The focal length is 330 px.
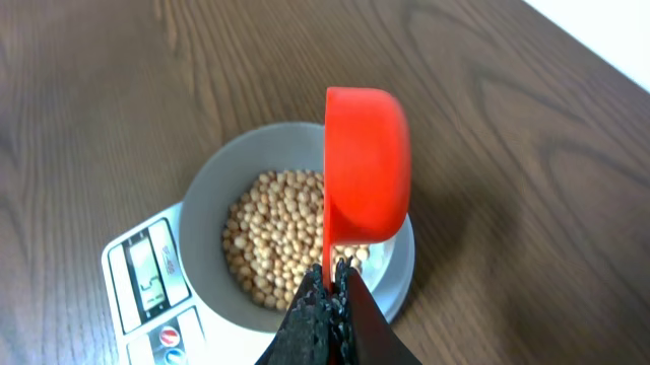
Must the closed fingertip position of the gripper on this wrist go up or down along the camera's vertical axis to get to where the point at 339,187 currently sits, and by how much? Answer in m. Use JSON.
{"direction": "up", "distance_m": 0.033}

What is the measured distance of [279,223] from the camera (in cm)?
20.7

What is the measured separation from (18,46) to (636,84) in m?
0.656

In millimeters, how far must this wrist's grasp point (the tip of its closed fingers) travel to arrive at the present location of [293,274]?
108

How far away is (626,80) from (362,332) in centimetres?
36.2

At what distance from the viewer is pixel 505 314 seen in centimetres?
21.9

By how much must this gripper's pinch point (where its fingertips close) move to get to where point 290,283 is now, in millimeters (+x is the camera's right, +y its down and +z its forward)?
(-18, 27, 103)

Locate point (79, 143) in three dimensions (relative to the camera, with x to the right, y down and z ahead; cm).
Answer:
(-23.9, -3.7, 32.2)

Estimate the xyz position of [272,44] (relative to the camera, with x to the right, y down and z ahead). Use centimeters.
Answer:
(-5.3, -14.6, 35.2)

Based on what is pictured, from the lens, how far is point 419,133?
286mm

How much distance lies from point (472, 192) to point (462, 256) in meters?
0.053

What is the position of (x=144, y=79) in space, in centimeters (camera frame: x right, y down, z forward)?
(-18.9, -10.8, 35.0)

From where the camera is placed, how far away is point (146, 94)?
1.115ft

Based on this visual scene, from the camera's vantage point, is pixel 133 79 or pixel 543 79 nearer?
pixel 543 79

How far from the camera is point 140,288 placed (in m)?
0.237

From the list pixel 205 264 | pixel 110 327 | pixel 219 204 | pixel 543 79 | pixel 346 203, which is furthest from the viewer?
pixel 543 79

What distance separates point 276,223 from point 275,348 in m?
0.148

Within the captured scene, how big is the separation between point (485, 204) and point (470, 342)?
100mm

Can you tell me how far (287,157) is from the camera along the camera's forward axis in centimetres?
21.8

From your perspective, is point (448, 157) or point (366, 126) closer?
point (366, 126)

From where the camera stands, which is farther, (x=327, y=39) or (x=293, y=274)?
(x=327, y=39)

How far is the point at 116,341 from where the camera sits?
23.9 cm

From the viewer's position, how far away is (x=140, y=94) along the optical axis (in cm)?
34.1

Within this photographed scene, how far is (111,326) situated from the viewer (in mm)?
244

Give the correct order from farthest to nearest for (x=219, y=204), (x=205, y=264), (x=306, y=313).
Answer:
(x=219, y=204), (x=205, y=264), (x=306, y=313)

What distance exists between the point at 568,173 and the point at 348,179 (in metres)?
0.246

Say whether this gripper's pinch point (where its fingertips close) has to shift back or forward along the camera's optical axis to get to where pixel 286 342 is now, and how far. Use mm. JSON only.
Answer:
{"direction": "back", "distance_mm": 32}
